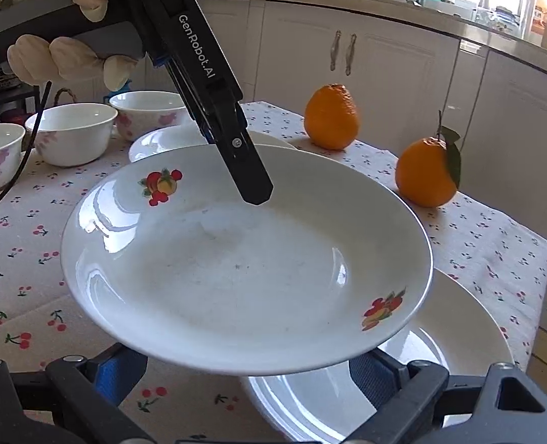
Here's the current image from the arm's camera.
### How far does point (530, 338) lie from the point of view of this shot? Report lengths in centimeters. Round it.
26 cm, roughly.

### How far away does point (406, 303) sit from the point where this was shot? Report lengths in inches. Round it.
About 5 in.

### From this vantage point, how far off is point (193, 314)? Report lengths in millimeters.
Point (193, 314) sits about 151 mm away.

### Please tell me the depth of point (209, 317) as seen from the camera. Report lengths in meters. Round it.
Depth: 0.15 m.

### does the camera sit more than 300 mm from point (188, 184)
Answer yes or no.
No.

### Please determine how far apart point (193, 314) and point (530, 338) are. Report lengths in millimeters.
Approximately 292 mm.

